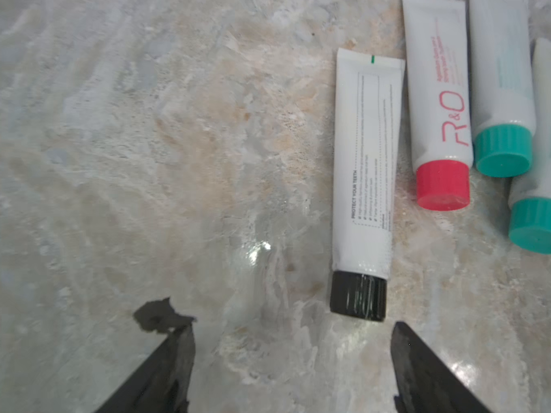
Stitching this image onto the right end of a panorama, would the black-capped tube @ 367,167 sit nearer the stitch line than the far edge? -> No
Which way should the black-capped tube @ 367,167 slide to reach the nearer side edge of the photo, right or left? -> Right
